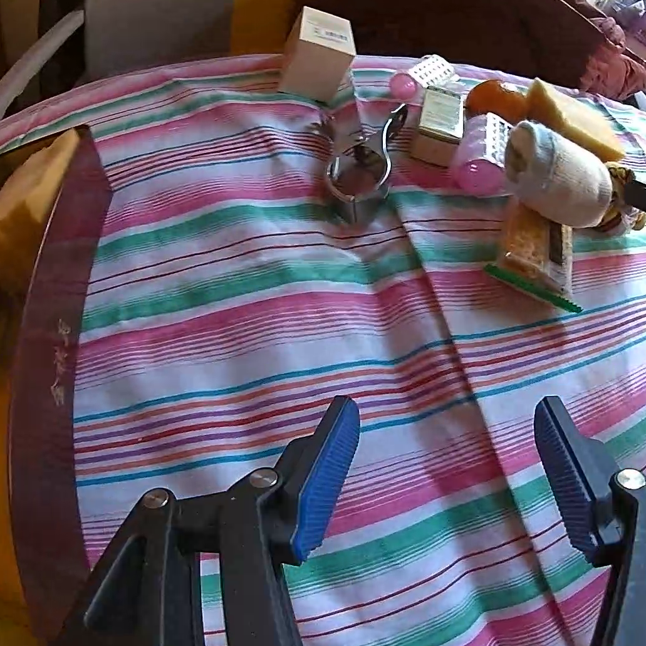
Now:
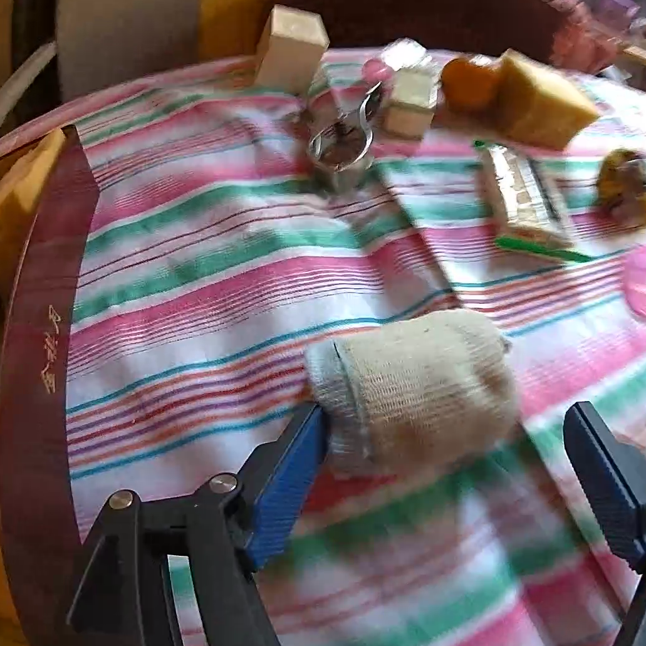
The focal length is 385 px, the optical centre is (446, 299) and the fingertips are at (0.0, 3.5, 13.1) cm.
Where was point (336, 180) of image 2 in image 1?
[352, 210]
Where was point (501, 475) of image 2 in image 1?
[479, 520]
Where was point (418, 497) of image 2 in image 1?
[401, 536]
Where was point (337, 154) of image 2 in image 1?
[355, 181]
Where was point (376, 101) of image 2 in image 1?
[399, 122]
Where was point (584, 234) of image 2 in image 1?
[587, 282]
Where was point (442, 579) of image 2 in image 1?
[415, 610]
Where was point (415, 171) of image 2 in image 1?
[432, 205]
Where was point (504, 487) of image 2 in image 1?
[480, 531]
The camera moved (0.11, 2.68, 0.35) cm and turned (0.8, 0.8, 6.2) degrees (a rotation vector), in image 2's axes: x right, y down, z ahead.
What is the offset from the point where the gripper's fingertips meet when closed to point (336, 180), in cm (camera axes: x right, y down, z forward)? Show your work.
In image 1: (352, 210)
Lens distortion: too large to triangulate
Estimated depth ≈ 20.7 cm
Right of the camera ≈ -6.3 cm
Down from the camera ≈ -6.8 cm
Offset = (right, down, depth) - fingertips = (-6.3, -6.8, 20.7) - (0.0, 3.5, 13.1) = (-6.3, -10.3, 7.6) cm
Would closing now pinch that exact spot? no
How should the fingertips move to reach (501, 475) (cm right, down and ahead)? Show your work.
In image 1: (479, 520)
Lens distortion: too large to triangulate
Estimated depth ≈ 14.7 cm
Right of the camera ≈ 2.3 cm
Down from the camera ≈ 7.3 cm
Offset = (right, down, depth) - fingertips = (2.3, 7.3, 14.7) - (0.0, 3.5, 13.1) = (2.3, 3.8, 1.6) cm
Would closing now pinch that exact spot? no
